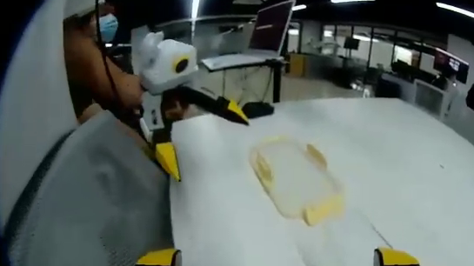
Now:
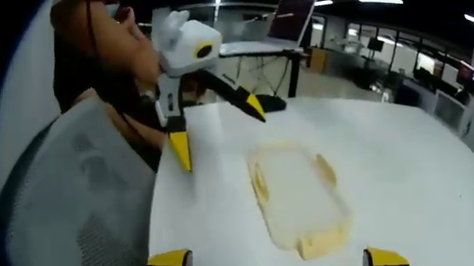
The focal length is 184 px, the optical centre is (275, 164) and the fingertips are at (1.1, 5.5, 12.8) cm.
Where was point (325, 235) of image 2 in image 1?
[325, 205]
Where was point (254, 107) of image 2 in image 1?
[237, 114]
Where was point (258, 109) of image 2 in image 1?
[242, 116]
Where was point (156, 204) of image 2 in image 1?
[172, 202]
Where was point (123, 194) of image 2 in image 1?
[141, 195]
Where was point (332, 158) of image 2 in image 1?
[322, 147]
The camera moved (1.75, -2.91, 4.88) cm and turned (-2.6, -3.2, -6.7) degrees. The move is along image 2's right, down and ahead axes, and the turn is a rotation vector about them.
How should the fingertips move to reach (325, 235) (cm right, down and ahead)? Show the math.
Match in image 1: (325, 205)
Lens distortion: too large to triangulate
Depth by eye ≈ 20.2 cm
Right of the camera ≈ 5.9 cm
Down from the camera ≈ 8.4 cm
Offset = (right, down, depth) − fingertips = (5.9, 8.4, 20.2) − (1.1, 5.5, 12.8) = (4.8, 2.9, 7.4) cm
Is that point where the fingertips would close? no
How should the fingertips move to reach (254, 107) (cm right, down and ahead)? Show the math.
Match in image 1: (237, 114)
Lens distortion: small
Without the rotation = (237, 114) rotated by (2.6, 3.2, 6.7) degrees = (254, 102)
Disparity in y = 102 − 107 = -5 px, too small to triangulate
Depth by eye ≈ 27.2 cm
Right of the camera ≈ -3.3 cm
Down from the camera ≈ -8.8 cm
Offset = (right, down, depth) − fingertips = (-3.3, -8.8, 27.2) − (1.1, 5.5, 12.8) = (-4.4, -14.3, 14.4) cm
Is that point where the fingertips would close? no
